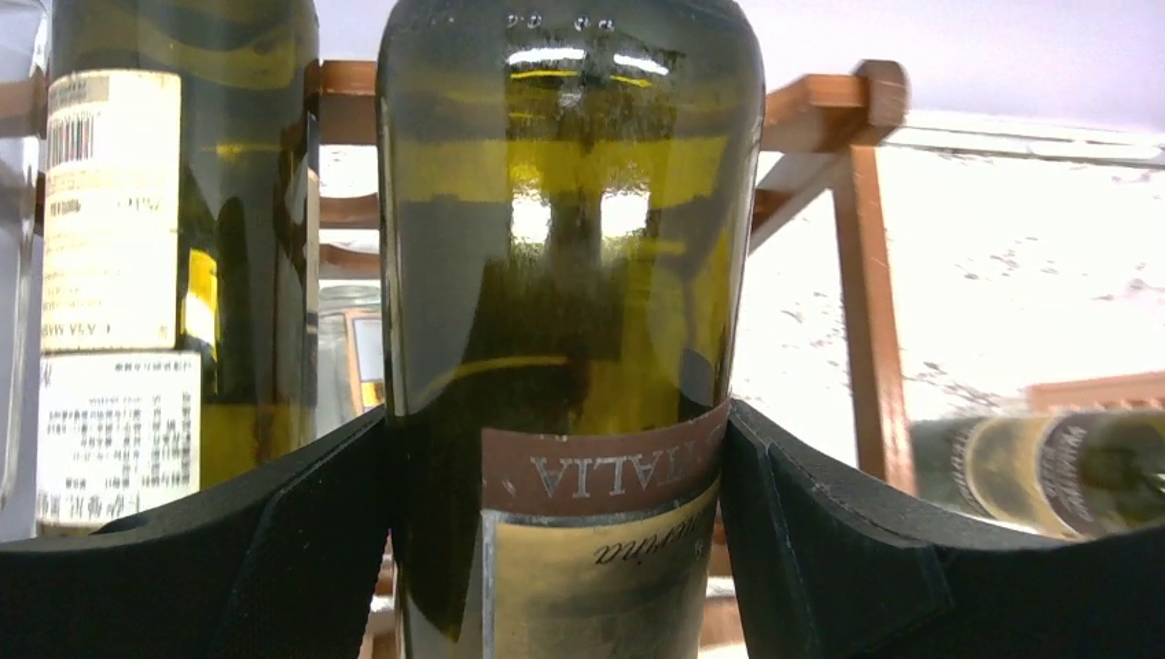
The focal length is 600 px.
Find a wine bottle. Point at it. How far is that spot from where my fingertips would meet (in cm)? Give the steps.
Where the fingertips would meet: pixel (559, 412), depth ~ 14.9 cm
Wine bottle: pixel (572, 109), depth ~ 9.1 cm
Ahead = object depth - fingertip depth = 9.1 - 14.9 = -5.8 cm
Right of the fingertips ~ 0.5 cm
Down from the fingertips ~ -5.4 cm
Total distance = sqrt(ahead**2 + right**2 + down**2) = sqrt((-5.8)**2 + 0.5**2 + (-5.4)**2) = 7.9 cm
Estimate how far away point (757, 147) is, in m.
0.11
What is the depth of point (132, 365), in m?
0.16
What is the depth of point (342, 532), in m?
0.10
